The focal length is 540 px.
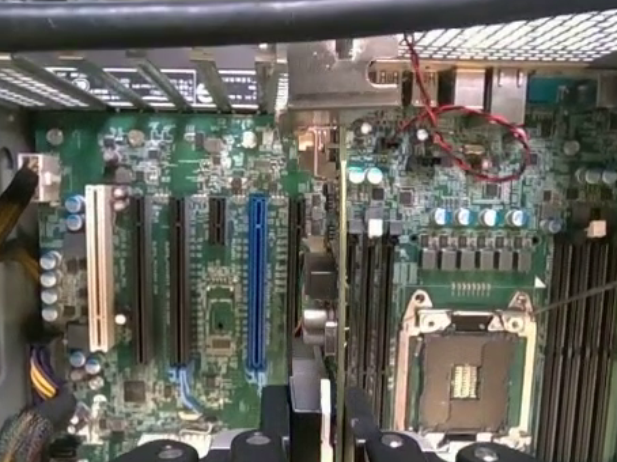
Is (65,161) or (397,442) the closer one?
(397,442)

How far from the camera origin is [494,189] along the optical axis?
0.291 m

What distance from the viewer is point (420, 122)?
28.5 centimetres

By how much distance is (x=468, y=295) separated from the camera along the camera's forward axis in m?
0.293

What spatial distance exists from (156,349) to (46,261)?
74 millimetres

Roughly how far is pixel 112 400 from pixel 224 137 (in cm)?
15.5

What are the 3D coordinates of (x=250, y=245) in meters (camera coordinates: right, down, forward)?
(-0.030, 0.007, 0.273)

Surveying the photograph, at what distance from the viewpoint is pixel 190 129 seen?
0.278m

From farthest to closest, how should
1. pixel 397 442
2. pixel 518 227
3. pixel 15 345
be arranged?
pixel 518 227
pixel 15 345
pixel 397 442

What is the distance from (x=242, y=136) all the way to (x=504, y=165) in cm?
13.9

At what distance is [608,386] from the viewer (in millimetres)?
302

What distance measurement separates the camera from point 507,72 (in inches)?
10.08

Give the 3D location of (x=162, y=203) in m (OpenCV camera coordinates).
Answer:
(-0.077, -0.015, 0.278)

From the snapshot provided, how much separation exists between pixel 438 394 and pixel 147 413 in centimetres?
16.0

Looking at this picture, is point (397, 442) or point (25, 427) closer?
point (397, 442)

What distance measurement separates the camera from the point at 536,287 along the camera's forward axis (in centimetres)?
29.7

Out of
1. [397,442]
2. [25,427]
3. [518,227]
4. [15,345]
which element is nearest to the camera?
[397,442]

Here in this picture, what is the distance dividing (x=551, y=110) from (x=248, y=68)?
18.0 centimetres

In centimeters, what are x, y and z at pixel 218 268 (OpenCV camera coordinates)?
(-4.8, 2.0, 28.2)

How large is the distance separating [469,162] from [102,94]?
0.185m

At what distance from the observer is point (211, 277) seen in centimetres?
28.2

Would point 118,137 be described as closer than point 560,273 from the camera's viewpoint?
Yes

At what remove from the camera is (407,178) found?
0.942 ft
